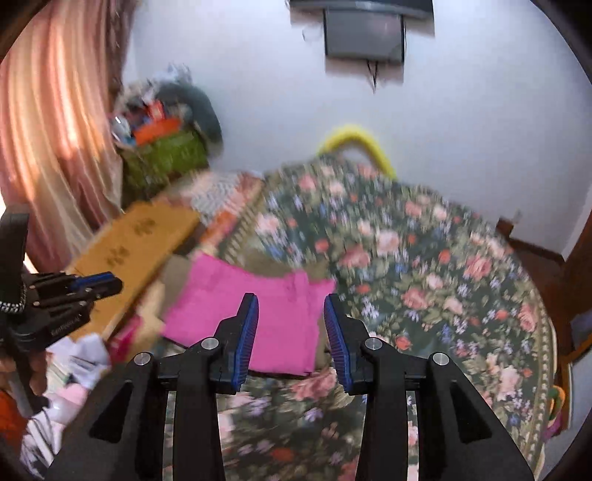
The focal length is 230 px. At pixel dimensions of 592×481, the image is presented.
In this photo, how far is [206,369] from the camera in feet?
0.20

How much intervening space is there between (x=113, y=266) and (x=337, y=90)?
128.3 centimetres

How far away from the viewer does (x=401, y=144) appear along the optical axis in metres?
1.10

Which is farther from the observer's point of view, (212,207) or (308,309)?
(212,207)

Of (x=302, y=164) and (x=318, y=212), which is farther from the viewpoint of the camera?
(x=302, y=164)

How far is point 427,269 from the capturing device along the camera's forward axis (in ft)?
1.25

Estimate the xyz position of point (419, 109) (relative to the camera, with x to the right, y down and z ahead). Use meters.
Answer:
(0.700, -0.732, 0.923)

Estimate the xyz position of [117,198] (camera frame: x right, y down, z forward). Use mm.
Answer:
(-1148, -317, 1194)

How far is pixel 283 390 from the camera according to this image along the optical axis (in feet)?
0.77

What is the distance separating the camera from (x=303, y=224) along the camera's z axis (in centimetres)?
50.4

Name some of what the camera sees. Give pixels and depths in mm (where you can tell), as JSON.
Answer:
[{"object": "screen", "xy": [365, 33]}, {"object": "pants", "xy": [221, 307], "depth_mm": 348}]

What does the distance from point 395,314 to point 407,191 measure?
1.300 feet

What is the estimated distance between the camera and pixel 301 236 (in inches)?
19.49

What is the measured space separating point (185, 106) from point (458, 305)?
157.2 cm

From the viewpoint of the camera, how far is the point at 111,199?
1160 millimetres

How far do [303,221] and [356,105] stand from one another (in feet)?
3.12

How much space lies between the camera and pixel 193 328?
12.50 inches

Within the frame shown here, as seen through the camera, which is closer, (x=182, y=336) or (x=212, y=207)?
(x=182, y=336)
